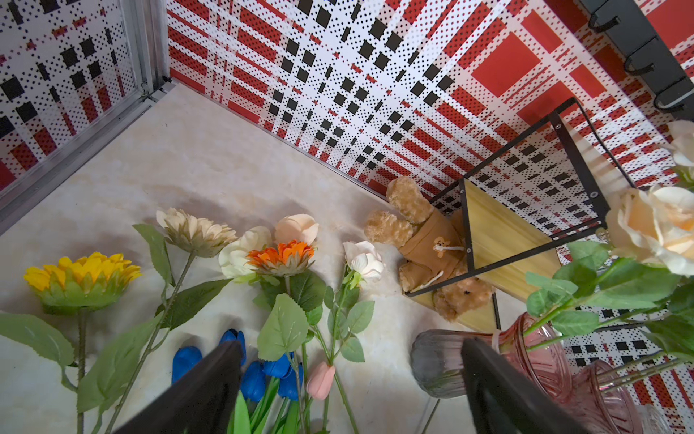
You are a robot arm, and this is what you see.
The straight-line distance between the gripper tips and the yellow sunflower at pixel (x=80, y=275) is 0.31 meters.
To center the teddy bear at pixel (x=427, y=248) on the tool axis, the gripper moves 0.15 meters right and 0.19 meters down.
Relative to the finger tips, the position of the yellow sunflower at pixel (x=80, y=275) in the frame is higher.
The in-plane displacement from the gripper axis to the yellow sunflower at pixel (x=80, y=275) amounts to 0.27 meters left and 0.08 meters down.
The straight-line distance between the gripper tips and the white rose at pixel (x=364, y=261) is 0.34 meters.
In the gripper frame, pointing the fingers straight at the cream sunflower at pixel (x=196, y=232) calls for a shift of 0.20 meters left and 0.07 meters down.
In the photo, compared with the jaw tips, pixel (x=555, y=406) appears lower.
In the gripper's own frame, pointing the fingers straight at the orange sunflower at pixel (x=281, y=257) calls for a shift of 0.09 meters left and 0.11 meters down.
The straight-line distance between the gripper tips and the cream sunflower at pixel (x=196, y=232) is 0.29 meters.
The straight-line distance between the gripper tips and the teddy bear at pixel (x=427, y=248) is 0.42 meters.
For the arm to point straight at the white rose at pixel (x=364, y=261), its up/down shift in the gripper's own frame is 0.18 meters down.
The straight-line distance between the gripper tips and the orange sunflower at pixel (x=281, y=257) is 0.25 meters.
